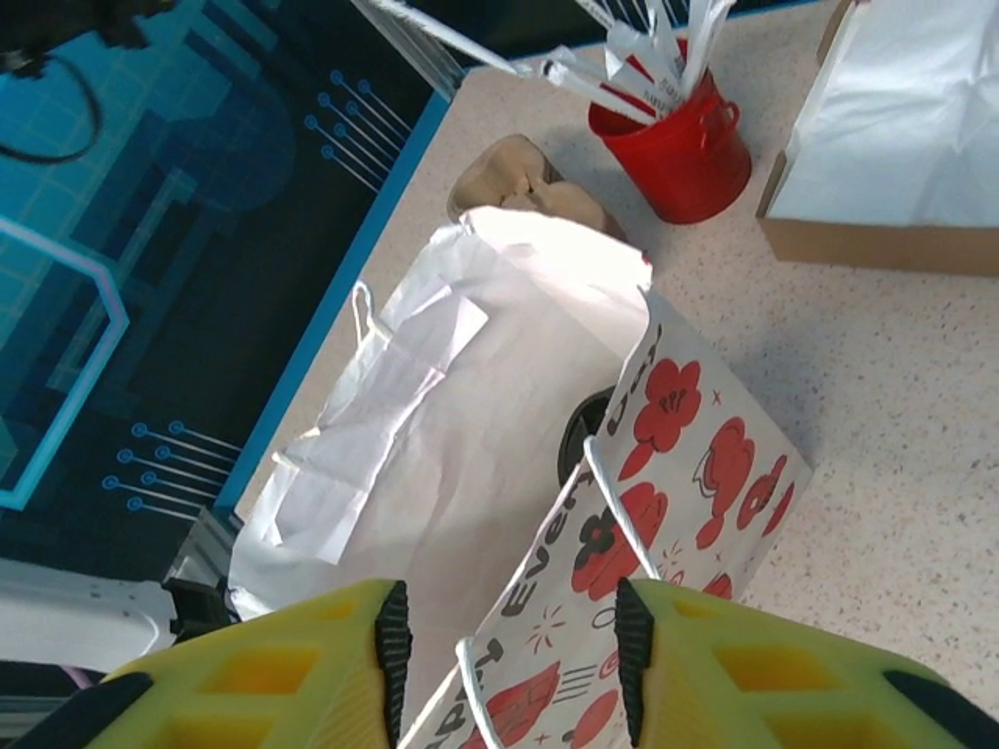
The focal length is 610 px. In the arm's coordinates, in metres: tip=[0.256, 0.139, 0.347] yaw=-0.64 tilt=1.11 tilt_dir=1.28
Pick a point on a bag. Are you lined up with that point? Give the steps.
Bag: pixel (689, 479)
Going straight down, the gripper lands at: (869, 704)
Gap right in the image ≈ -0.025 m
Gap up in the image ≈ 0.084 m
Image right, in the arm's axes = (cos(yaw), sin(yaw)) = (cos(-0.64), sin(-0.64)) = (0.802, -0.597)
Image up, in the arm's axes = (-sin(yaw), cos(yaw)) = (0.597, 0.802)
Move = gap right × image right + gap up × image up = -0.025 × (0.802, -0.597) + 0.084 × (0.597, 0.802) = (0.030, 0.082) m
Target = tip + move = (0.256, 0.139) + (0.030, 0.082) = (0.286, 0.221) m
Distance to move = √(0.030² + 0.082²) = 0.087 m
Lined up (within 0.02 m)? 0.087 ≥ 0.02, so no
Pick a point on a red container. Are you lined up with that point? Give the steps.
Red container: pixel (689, 163)
Going straight down, the gripper lands at: (869, 704)
Gap right in the image ≈ -0.008 m
Gap up in the image ≈ 0.364 m
Image right, in the arm's axes = (cos(yaw), sin(yaw)) = (cos(-0.64), sin(-0.64)) = (0.802, -0.597)
Image up, in the arm's axes = (-sin(yaw), cos(yaw)) = (0.597, 0.802)
Move = gap right × image right + gap up × image up = -0.008 × (0.802, -0.597) + 0.364 × (0.597, 0.802) = (0.211, 0.297) m
Target = tip + move = (0.256, 0.139) + (0.211, 0.297) = (0.467, 0.436) m
Distance to move = √(0.211² + 0.297²) = 0.364 m
Lined up (within 0.02 m)? 0.364 ≥ 0.02, so no
